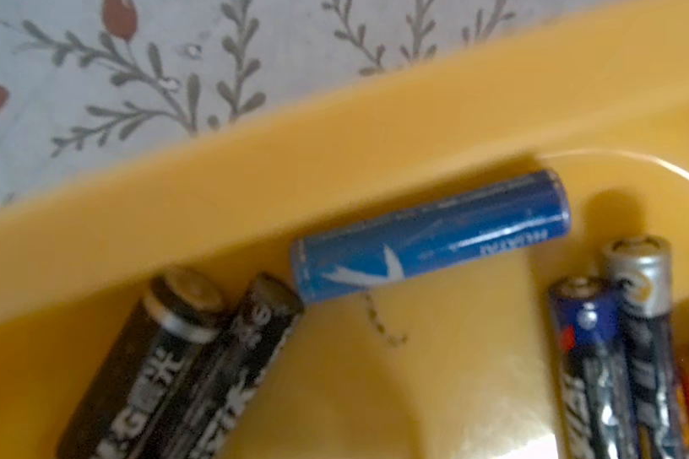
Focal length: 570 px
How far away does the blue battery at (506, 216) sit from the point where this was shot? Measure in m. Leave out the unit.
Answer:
0.084
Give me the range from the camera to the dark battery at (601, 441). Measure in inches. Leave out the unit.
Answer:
3.5
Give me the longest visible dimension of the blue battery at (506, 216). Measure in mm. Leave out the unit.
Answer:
42
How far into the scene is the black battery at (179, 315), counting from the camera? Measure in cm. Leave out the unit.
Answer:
8.7
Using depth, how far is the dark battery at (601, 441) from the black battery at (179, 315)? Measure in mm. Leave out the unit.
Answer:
68
